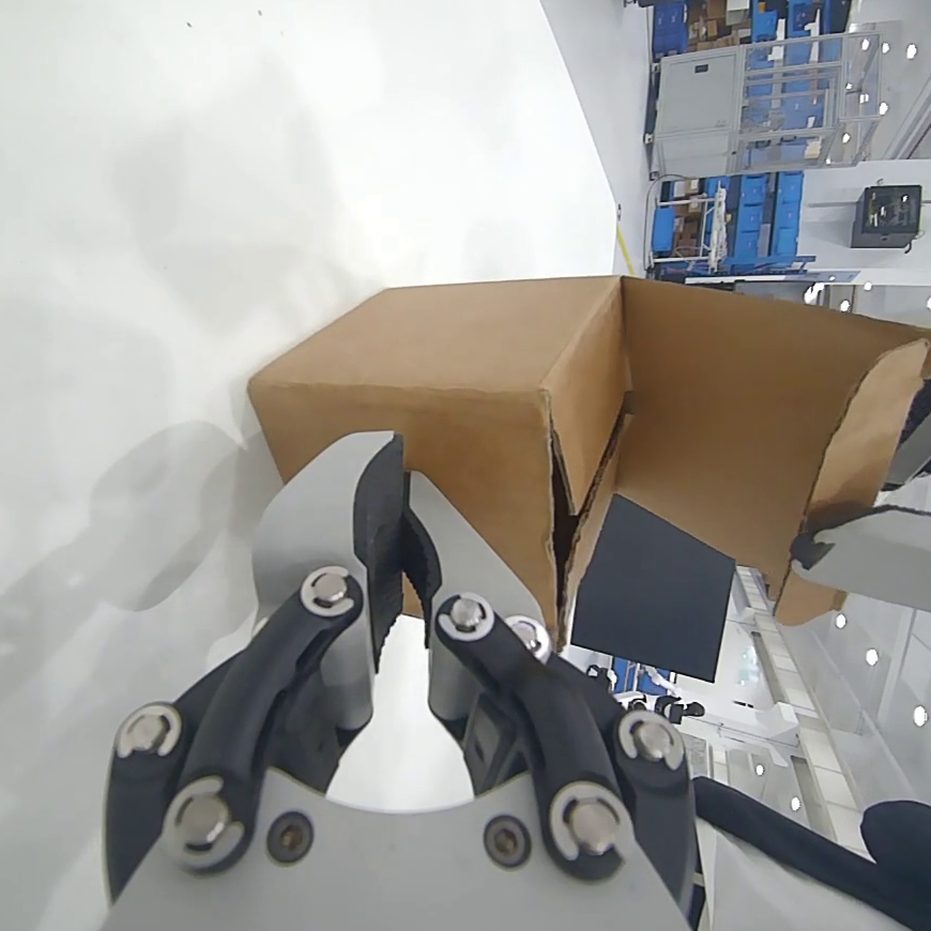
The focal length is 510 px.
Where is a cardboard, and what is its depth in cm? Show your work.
Pixel: (742, 417)
Edges: (253, 403), (871, 503)
Size in pixels = √((871 - 253)² + (503 - 403)²) = 626 px
Real size ≈ 15.8 cm
Distance from the camera = focal length × real size / size in pixels = 510 × 15.8 / 626 = 12.9 cm
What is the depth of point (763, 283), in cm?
594.5
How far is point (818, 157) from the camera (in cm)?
469.2
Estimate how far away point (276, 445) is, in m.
0.146
